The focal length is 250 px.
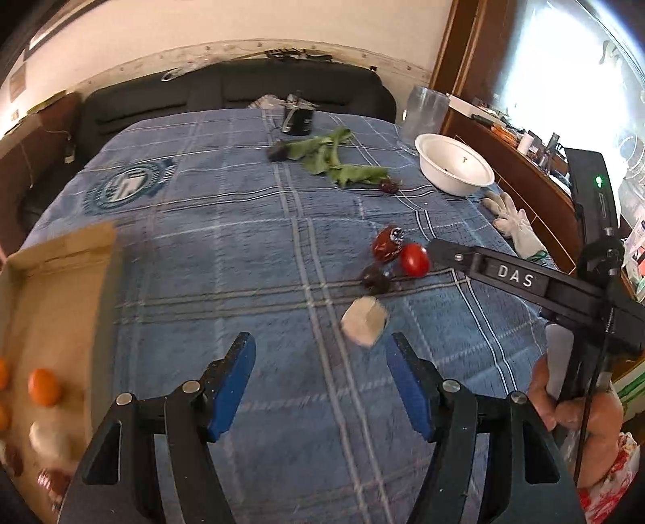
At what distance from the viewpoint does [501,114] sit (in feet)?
2.38

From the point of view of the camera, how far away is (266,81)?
90.6 cm

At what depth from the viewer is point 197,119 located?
1.387 feet

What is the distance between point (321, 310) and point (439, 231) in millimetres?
188

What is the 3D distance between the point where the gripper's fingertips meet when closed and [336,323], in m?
0.06

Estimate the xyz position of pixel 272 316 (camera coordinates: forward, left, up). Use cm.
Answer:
(17.9, 3.6, -3.3)

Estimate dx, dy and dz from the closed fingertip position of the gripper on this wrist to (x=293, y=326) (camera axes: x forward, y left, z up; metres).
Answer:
(0.046, 0.020, -0.005)

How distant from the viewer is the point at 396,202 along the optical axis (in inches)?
11.75

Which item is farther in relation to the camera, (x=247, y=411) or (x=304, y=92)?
(x=304, y=92)

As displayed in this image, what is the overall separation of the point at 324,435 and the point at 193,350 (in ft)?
0.34

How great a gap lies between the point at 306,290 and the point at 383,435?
0.408 feet

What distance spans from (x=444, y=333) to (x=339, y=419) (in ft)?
0.38

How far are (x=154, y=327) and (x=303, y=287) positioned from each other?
0.408 feet

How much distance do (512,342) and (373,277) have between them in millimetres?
170

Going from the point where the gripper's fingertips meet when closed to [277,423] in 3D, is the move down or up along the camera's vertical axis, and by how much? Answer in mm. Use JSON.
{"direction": "down", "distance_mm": 59}

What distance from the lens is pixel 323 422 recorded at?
13.6 cm

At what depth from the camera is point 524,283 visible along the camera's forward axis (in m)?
0.09

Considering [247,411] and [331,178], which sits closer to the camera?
[247,411]

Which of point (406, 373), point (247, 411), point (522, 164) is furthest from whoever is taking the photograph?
point (522, 164)

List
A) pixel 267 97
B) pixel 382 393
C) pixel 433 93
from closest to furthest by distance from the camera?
pixel 382 393 → pixel 433 93 → pixel 267 97

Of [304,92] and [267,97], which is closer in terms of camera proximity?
[267,97]

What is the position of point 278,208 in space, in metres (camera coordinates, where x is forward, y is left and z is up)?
(0.250, 0.044, 0.065)

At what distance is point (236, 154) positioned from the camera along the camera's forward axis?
1.079 ft

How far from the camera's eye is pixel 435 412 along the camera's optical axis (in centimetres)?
6.3

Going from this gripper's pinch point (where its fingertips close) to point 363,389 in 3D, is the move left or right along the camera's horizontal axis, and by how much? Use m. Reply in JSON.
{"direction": "right", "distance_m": 0.029}

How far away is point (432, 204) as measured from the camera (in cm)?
30.6

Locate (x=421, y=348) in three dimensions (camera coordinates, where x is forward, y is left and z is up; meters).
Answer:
(0.179, -0.079, -0.061)
